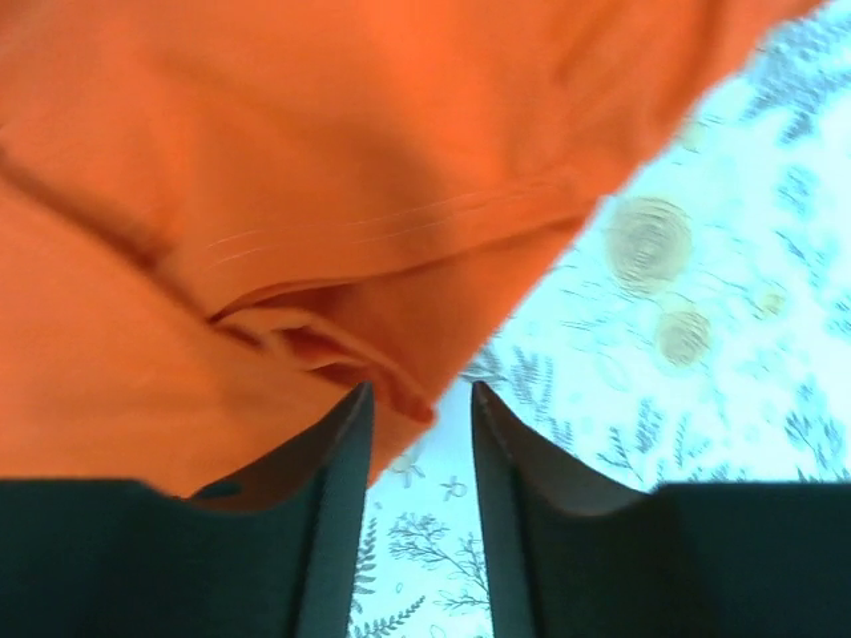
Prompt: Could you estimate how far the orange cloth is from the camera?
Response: 16.5 cm

